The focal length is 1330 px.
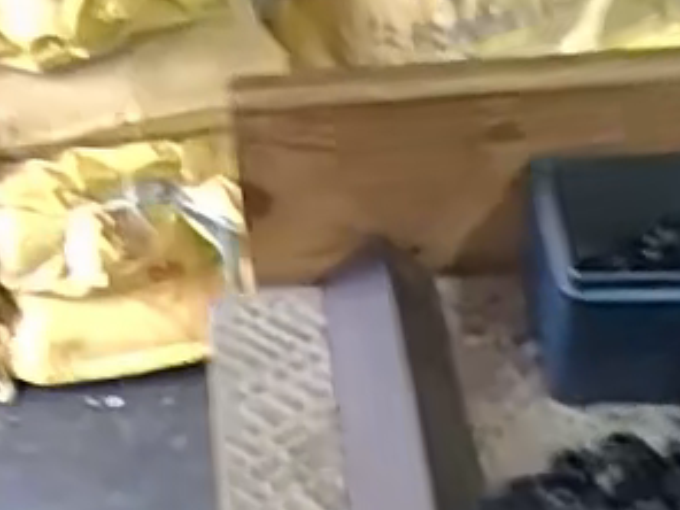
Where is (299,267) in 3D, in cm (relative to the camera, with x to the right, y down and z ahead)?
(-1.9, 0.6, 61.8)

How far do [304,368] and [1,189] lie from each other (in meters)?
1.311

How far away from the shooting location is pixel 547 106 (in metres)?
0.571

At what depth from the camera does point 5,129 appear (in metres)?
1.798

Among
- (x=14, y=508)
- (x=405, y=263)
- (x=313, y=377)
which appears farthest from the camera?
(x=14, y=508)

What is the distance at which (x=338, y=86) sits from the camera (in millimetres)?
565

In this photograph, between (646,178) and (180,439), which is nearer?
(646,178)

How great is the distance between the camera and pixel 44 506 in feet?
5.621

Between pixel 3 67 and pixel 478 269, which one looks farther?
pixel 3 67

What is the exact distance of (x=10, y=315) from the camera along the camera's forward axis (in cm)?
187.3

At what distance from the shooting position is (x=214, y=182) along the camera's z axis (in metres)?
1.827

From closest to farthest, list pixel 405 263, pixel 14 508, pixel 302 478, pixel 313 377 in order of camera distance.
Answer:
pixel 302 478, pixel 313 377, pixel 405 263, pixel 14 508

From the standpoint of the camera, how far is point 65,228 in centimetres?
181.1

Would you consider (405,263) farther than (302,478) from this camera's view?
Yes

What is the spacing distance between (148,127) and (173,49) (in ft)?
0.496

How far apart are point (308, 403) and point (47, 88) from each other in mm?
1296

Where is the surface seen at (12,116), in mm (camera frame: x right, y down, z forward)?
(-440, -186, 1783)

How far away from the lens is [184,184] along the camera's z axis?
5.968 ft

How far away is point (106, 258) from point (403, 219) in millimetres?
1249

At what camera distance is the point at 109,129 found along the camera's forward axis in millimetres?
1790

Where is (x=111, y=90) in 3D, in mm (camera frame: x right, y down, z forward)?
(-309, -221, 1798)

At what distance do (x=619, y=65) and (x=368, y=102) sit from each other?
0.105m

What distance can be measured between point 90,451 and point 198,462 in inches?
6.95
